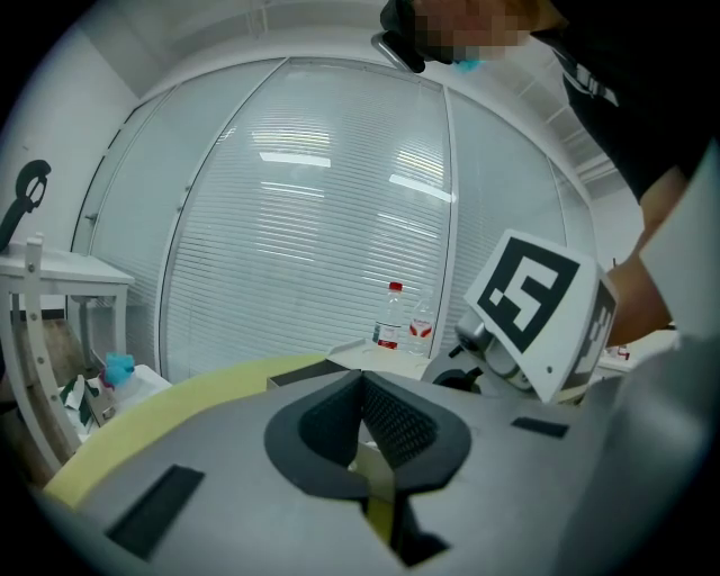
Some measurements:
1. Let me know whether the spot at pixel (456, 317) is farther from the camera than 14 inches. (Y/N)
Y
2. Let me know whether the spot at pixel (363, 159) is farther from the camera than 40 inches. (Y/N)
N
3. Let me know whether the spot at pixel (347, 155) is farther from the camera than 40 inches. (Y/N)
N
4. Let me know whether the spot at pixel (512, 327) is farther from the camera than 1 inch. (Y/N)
Y
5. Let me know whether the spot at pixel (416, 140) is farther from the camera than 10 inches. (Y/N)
Y
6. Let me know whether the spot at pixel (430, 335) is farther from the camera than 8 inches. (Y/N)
Y
